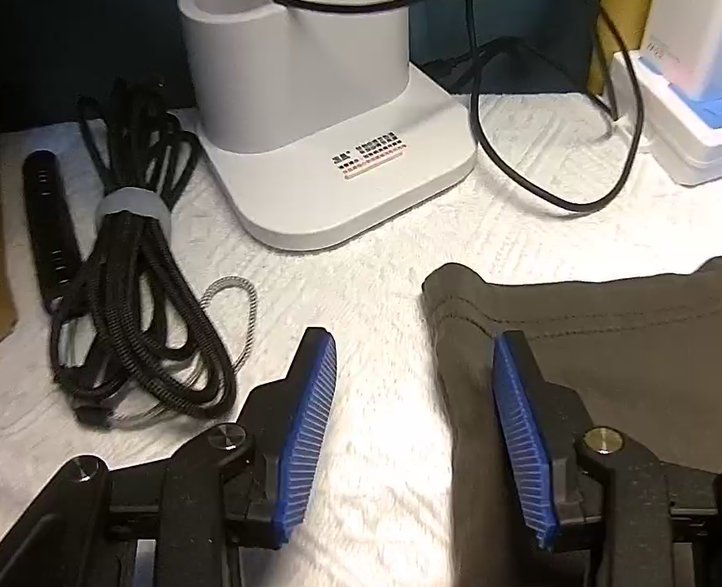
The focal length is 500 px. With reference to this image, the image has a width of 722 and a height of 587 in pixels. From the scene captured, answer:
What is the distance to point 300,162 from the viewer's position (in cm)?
18.0

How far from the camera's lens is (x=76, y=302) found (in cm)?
14.9

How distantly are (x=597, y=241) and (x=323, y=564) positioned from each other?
14.1 cm

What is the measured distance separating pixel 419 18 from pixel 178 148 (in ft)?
0.39

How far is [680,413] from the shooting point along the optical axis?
0.12 metres

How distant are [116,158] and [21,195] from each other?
0.07 metres

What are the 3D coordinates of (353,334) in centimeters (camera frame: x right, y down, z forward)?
(-0.2, 1.3, 15.5)

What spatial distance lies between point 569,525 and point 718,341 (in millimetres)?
109

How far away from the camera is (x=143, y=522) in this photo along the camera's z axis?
7.6cm

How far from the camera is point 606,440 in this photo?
0.08m

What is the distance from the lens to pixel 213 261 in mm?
173

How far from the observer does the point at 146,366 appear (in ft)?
0.40

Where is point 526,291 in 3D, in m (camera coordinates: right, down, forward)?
(0.053, 0.000, 0.156)

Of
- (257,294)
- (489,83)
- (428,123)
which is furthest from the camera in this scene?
(489,83)

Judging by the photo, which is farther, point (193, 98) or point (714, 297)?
point (193, 98)

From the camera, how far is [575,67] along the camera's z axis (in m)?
0.21

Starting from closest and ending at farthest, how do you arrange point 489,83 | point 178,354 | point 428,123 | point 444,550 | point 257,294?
point 444,550, point 178,354, point 257,294, point 428,123, point 489,83

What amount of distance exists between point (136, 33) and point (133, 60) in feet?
0.05

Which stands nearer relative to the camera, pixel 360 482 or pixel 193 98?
pixel 360 482

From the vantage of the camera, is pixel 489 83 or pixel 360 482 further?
pixel 489 83

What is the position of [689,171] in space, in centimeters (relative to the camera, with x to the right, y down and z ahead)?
(13.6, -4.7, 17.0)

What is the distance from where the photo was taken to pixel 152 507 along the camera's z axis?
0.251 ft

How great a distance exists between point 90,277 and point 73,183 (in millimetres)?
88
